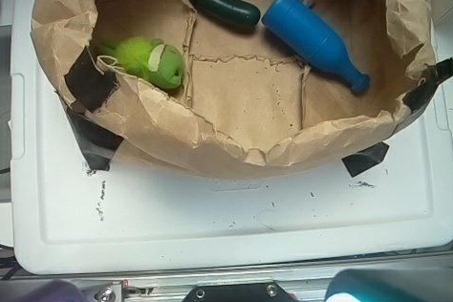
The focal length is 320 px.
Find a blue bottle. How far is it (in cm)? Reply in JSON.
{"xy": [290, 19], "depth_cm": 25.9}
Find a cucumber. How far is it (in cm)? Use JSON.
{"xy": [241, 14], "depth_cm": 27.7}
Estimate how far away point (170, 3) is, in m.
0.295
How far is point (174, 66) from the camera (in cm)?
26.4
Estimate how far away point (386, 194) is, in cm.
28.7
